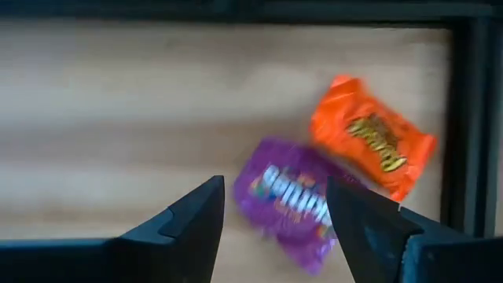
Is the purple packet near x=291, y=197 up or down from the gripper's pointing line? Down
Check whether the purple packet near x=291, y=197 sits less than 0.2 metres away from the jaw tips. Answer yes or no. Yes
